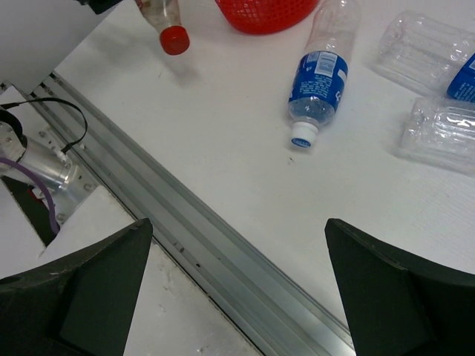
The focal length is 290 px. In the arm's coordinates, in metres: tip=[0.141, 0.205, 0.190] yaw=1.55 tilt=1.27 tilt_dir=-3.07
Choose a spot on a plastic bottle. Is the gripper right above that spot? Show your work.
Plastic bottle: pixel (424, 52)
Spot straight below the gripper: (293, 271)
Gap right in the picture ≈ 0.193 m
Gap up in the picture ≈ 0.261 m
Picture right, in the arm's axes = (cos(yaw), sin(yaw)) = (cos(1.55), sin(1.55)) = (0.021, 1.000)
Picture up, in the arm's axes = (-sin(yaw), cos(yaw)) = (-1.000, 0.021)
Move = gap right × picture right + gap up × picture up = 0.193 × (0.021, 1.000) + 0.261 × (-1.000, 0.021) = (-0.257, 0.198) m
Goal = tip + move = (0.141, 0.205) + (-0.257, 0.198) = (-0.116, 0.403) m
Length of the move = √((-0.257)² + 0.198²) = 0.324 m
Lined up (within 0.02 m)? 0.324 ≥ 0.02, so no
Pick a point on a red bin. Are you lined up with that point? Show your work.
Red bin: pixel (251, 16)
Spot straight below the gripper: (293, 271)
Gap right in the picture ≈ -0.029 m
Gap up in the picture ≈ 0.378 m
Picture right, in the arm's axes = (cos(yaw), sin(yaw)) = (cos(1.55), sin(1.55)) = (0.021, 1.000)
Picture up, in the arm's axes = (-sin(yaw), cos(yaw)) = (-1.000, 0.021)
Move = gap right × picture right + gap up × picture up = -0.029 × (0.021, 1.000) + 0.378 × (-1.000, 0.021) = (-0.379, -0.021) m
Goal = tip + move = (0.141, 0.205) + (-0.379, -0.021) = (-0.238, 0.184) m
Length of the move = √((-0.379)² + (-0.021)²) = 0.380 m
Lined up (within 0.02 m)? 0.380 ≥ 0.02, so no
